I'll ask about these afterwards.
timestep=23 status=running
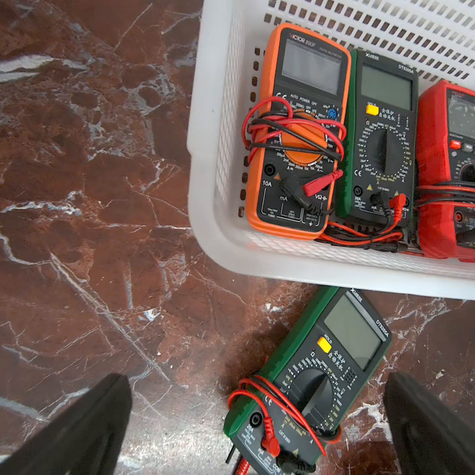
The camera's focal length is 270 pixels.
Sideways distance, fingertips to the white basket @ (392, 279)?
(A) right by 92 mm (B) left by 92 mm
(A)
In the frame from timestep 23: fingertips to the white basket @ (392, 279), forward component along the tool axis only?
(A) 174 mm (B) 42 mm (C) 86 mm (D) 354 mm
(C)
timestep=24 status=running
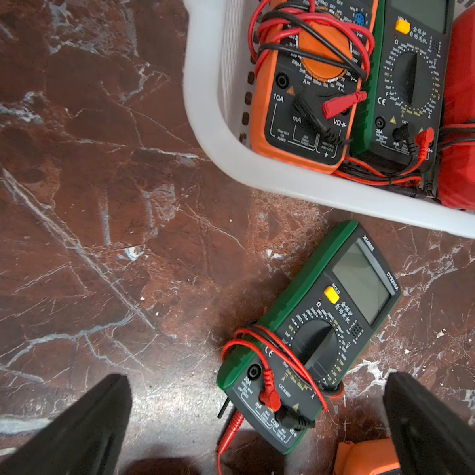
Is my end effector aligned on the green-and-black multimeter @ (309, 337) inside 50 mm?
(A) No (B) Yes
(A)
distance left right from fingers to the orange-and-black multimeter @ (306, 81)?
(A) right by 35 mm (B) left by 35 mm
(A)
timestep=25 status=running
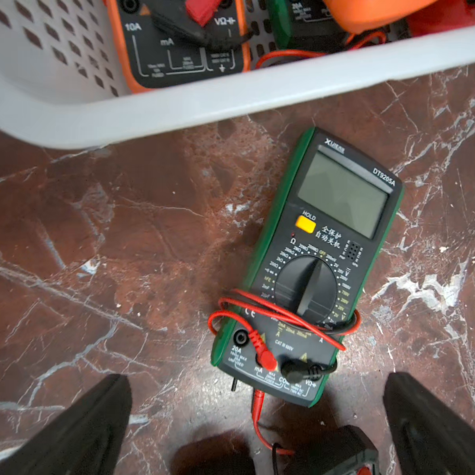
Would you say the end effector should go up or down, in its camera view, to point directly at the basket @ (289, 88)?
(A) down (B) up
(B)
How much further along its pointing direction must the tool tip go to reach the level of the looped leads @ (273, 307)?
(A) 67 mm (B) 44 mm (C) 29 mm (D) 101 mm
(A)
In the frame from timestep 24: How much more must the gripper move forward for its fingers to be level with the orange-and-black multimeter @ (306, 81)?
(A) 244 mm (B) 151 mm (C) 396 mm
(B)
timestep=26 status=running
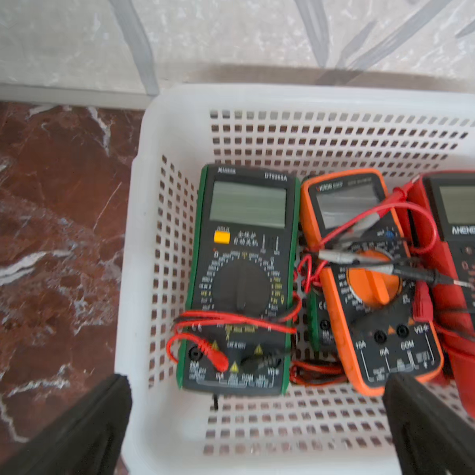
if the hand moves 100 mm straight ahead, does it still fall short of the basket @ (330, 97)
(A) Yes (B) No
(A)
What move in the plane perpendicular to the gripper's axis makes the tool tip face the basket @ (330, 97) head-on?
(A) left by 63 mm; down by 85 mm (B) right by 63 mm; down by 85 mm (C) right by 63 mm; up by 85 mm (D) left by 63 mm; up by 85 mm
(C)
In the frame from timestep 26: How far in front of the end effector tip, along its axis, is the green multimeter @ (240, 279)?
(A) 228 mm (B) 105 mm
(B)
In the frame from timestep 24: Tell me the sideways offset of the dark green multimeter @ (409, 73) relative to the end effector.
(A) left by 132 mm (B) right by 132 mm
(B)
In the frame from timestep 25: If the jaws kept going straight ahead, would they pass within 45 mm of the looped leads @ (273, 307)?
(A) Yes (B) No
(A)
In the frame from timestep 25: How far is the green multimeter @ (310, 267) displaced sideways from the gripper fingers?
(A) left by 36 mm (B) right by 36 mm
(B)
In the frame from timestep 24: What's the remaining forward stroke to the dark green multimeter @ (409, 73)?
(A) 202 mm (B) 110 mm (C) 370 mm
(A)
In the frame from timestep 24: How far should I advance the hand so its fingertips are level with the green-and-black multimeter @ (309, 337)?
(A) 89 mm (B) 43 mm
(A)
